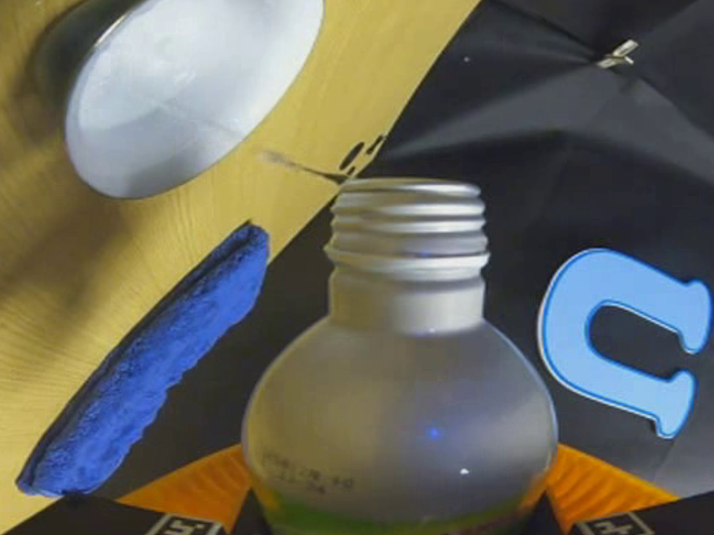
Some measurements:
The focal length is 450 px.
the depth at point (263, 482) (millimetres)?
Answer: approx. 86 mm
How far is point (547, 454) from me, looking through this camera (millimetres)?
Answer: approx. 83 mm
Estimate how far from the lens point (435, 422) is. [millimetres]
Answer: approx. 77 mm
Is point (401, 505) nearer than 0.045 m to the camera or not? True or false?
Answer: false
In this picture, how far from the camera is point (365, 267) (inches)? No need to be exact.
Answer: approx. 3 in
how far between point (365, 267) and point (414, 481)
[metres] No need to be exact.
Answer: approx. 0.05 m
